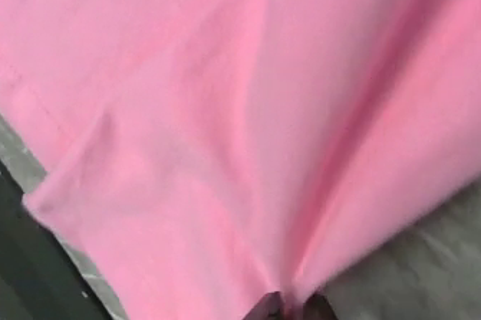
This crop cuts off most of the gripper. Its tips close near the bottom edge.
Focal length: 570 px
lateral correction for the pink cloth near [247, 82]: left
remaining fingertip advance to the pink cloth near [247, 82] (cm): 3.2
